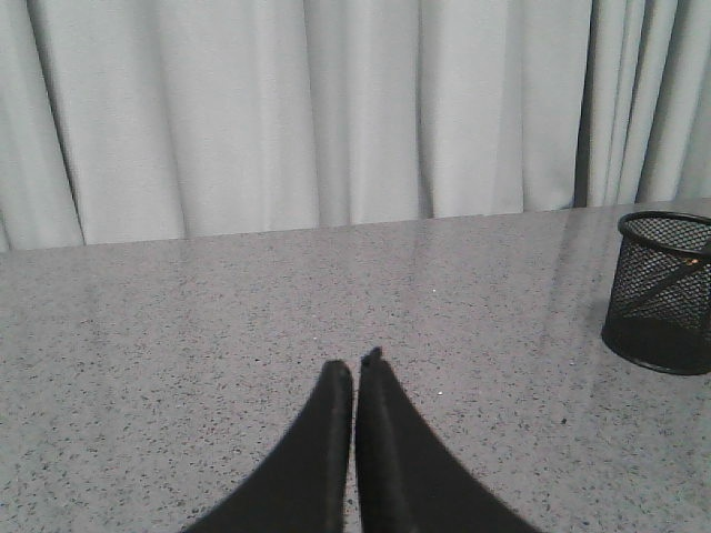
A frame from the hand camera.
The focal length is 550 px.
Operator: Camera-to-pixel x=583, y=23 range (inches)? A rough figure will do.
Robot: 27
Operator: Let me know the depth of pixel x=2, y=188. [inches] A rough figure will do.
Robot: 22
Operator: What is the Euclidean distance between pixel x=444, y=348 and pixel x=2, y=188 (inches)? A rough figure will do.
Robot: 18
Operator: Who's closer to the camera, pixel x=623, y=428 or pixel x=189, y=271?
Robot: pixel x=623, y=428
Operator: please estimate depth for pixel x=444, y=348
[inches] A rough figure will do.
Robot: 17
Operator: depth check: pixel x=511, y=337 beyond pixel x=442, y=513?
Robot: yes
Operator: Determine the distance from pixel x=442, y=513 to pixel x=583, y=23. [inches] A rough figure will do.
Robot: 29
